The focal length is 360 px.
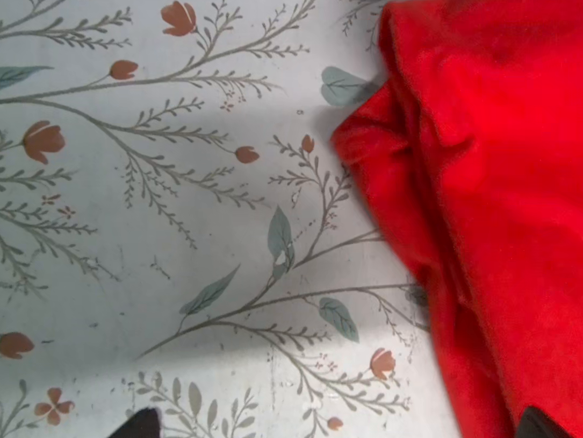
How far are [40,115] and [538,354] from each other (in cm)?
21.3

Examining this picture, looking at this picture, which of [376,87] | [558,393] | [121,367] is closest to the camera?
[558,393]

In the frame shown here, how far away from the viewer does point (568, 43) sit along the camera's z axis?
13.1 cm

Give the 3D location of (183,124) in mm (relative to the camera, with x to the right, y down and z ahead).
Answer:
(-46, -38, 165)

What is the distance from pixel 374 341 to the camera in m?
0.16

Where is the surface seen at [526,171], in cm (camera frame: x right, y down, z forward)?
(9.4, -1.8, 13.4)

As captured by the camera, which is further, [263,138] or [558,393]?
[263,138]

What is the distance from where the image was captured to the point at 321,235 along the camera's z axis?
16.1cm

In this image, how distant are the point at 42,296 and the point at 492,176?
180mm

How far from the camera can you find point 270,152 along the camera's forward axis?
165 millimetres

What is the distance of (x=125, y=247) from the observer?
0.16 meters

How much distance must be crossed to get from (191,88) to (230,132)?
0.082 ft

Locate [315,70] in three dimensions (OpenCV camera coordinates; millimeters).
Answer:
(12, -66, 171)

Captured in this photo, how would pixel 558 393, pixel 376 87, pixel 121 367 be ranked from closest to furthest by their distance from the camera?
pixel 558 393 < pixel 121 367 < pixel 376 87

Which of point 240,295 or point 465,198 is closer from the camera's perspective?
point 465,198

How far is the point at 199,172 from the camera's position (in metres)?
0.16

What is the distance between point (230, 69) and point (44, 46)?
7.6 centimetres

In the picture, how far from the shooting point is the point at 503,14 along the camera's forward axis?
0.447 ft

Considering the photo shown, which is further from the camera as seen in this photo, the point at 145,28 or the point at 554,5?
the point at 145,28

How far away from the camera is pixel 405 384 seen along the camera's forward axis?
154 millimetres

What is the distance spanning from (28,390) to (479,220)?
0.18 m

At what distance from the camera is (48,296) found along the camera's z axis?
0.502 ft

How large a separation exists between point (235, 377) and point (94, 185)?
93 millimetres
